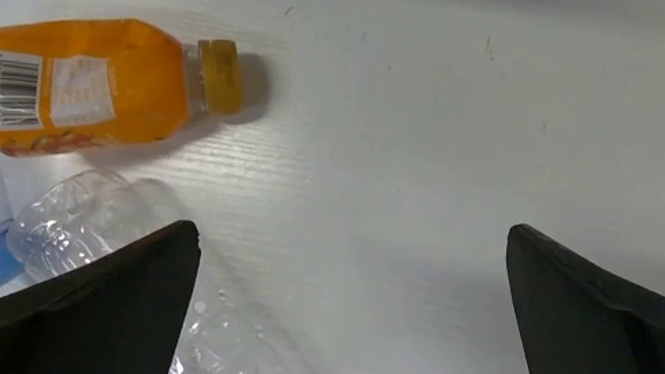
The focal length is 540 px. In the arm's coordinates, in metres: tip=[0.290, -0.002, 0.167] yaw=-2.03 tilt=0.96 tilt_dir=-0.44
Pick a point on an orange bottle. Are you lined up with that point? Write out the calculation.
Orange bottle: at (64, 86)
Where the gripper would land, going straight down: (368, 223)
Gap right in the image ≈ -0.137 m
Gap up in the image ≈ 0.063 m
Image right, in the arm's axes = (cos(yaw), sin(yaw)) = (cos(-2.03), sin(-2.03)) = (-0.443, -0.896)
Image up, in the arm's axes = (-sin(yaw), cos(yaw)) = (0.896, -0.443)
Move = gap right × image right + gap up × image up = -0.137 × (-0.443, -0.896) + 0.063 × (0.896, -0.443) = (0.117, 0.095) m
New position = tip + move = (0.290, -0.002) + (0.117, 0.095) = (0.407, 0.093) m
Length of the move = √(0.117² + 0.095²) = 0.151 m
Lined up (within 0.02 m)? 0.151 ≥ 0.02, so no
